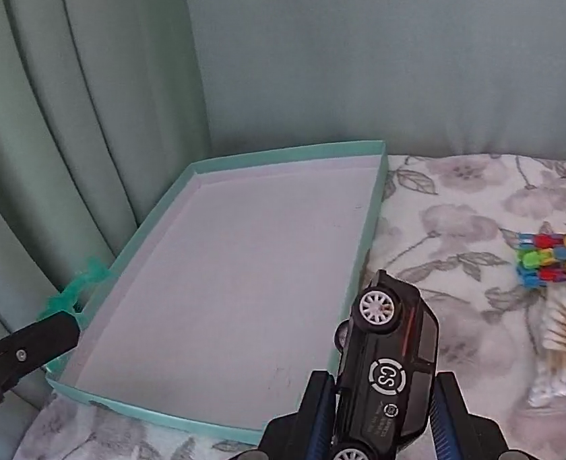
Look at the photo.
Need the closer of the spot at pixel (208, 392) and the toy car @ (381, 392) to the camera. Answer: The toy car @ (381, 392) sits closer.
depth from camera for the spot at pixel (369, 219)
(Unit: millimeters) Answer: It's about 316 millimeters away.
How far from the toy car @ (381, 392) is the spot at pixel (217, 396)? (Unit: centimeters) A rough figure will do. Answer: 19 centimeters or so.
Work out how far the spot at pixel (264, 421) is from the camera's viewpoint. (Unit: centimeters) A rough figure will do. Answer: Close to 23 centimeters.
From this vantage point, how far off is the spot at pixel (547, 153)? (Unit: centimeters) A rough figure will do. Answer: It's about 34 centimeters away.
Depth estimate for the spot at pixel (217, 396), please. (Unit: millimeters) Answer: 259 millimeters.
